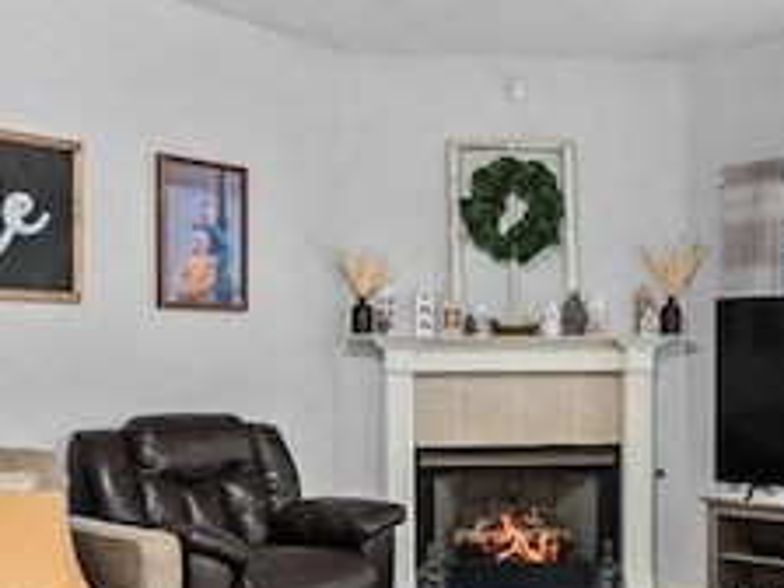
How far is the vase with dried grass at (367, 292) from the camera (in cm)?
515.2
